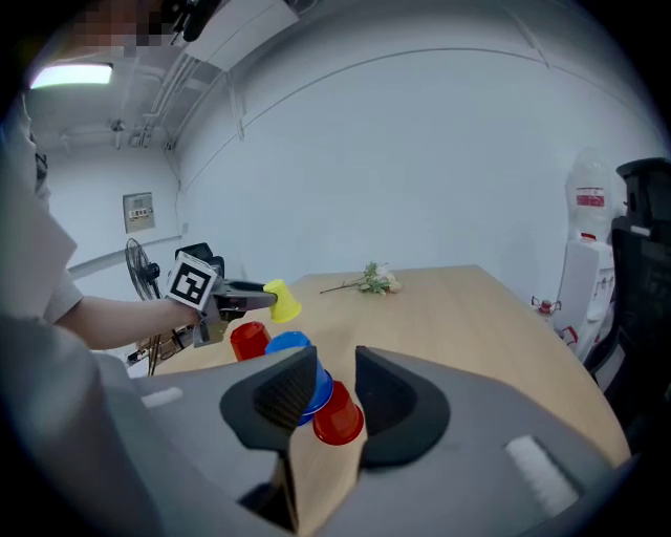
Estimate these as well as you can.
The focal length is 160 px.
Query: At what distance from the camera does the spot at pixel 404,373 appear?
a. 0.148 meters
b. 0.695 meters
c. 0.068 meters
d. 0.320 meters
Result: c
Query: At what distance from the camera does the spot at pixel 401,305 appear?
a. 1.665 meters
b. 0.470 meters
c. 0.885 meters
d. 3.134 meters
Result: b
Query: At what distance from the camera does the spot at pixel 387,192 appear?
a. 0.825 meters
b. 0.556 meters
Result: a
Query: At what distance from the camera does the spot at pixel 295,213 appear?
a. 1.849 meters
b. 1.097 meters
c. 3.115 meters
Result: b
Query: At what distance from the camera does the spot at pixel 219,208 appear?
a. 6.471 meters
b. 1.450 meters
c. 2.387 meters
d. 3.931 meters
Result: b
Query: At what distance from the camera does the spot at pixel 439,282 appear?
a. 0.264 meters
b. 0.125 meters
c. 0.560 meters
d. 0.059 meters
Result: c
